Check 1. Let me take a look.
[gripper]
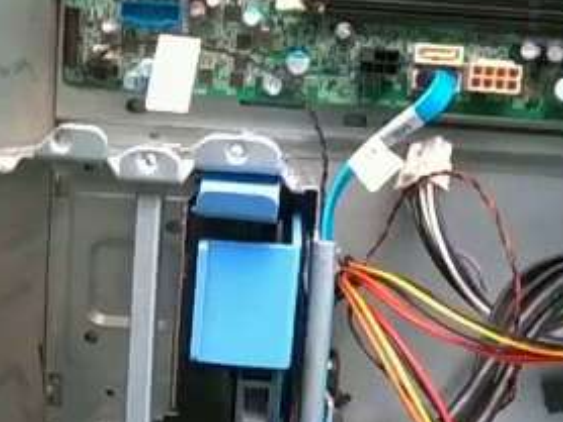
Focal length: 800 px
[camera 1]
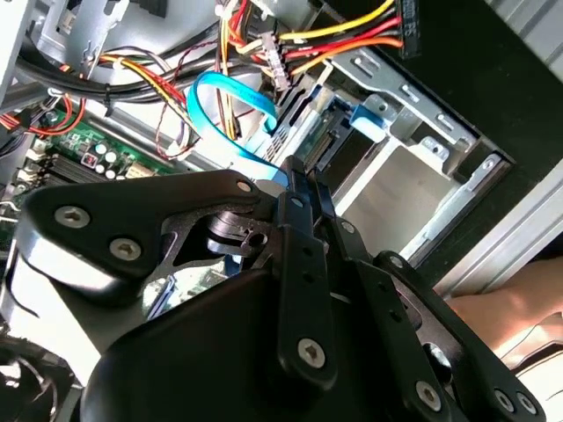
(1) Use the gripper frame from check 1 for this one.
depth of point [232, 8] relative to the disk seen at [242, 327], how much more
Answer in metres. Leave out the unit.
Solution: 0.128
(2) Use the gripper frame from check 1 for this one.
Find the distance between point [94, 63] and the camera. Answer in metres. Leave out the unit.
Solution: 0.290
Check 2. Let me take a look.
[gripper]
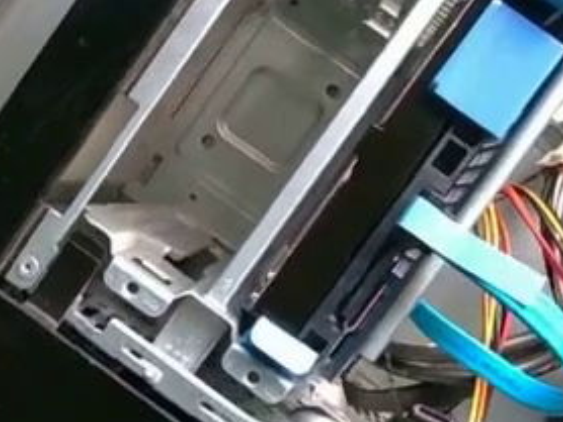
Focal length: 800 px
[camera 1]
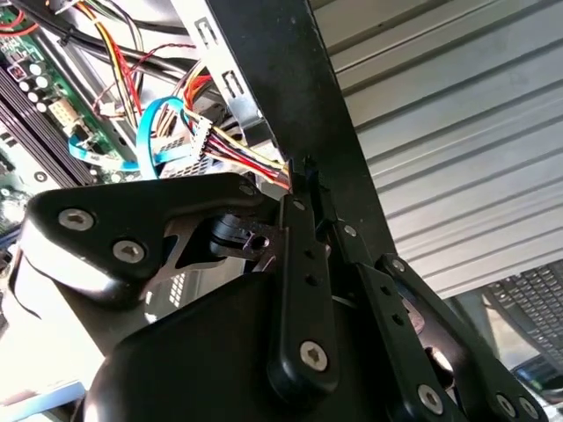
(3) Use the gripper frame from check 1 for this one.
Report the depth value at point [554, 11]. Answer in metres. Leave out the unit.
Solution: 0.291
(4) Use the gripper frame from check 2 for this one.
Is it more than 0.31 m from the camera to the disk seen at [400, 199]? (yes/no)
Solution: No
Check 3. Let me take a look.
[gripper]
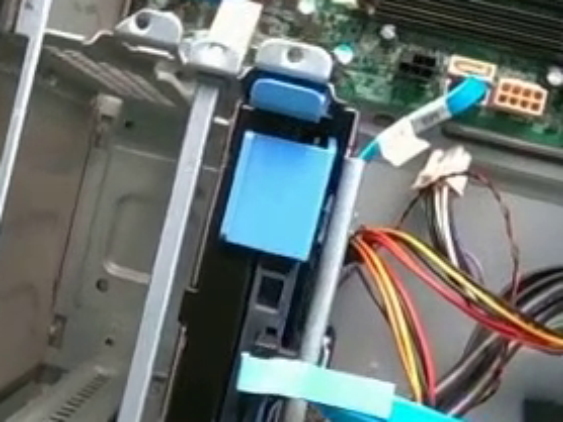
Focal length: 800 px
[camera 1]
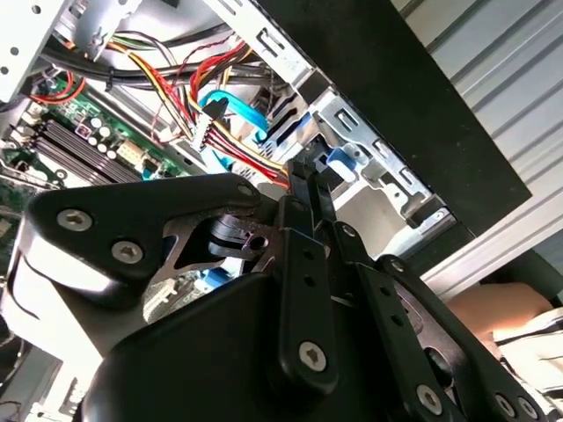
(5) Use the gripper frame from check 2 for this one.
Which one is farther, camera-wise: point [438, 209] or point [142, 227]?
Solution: point [142, 227]
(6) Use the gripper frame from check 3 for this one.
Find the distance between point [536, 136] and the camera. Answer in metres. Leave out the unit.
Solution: 0.324
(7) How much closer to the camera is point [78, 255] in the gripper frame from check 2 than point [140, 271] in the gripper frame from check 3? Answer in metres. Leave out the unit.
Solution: 0.161
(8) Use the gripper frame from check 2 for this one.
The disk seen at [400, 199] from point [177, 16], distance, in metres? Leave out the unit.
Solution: 0.067
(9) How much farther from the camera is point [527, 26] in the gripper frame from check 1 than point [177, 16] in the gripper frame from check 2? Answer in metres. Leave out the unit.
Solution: 0.114
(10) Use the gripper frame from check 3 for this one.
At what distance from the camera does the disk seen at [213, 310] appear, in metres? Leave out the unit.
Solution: 0.189
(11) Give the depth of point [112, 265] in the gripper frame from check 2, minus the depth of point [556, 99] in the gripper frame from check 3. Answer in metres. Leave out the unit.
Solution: -0.131
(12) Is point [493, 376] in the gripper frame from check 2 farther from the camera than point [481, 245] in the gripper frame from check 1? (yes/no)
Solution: No
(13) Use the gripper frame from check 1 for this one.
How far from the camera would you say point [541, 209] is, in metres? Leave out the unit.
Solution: 0.319
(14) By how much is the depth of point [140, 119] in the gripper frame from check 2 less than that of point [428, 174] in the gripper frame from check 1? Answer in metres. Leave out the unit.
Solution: 0.107
